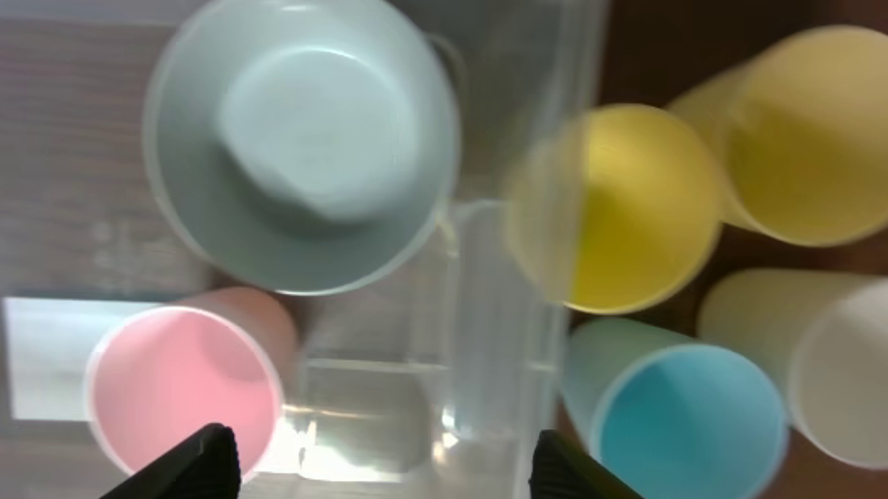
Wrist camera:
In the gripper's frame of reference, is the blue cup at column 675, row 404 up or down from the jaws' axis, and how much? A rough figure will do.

Go 4 inches down.

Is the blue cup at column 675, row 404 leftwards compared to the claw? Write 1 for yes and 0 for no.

0

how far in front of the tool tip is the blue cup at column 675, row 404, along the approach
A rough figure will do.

5 inches in the pointing direction.

